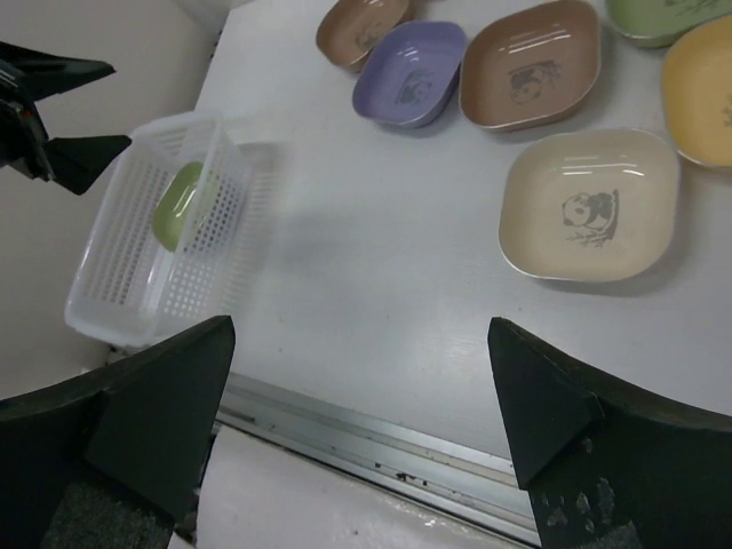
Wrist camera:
Q1. The cream plate @ column 588, row 216 is fixed in place; which horizontal direction should the yellow plate @ column 698, row 65 be shifted to reach it?
A1. Left.

Q2. would the gripper's fingertips end up beyond the yellow plate @ column 698, row 65 after going 50 centimeters forward? Answer yes or no.
A2. Yes.

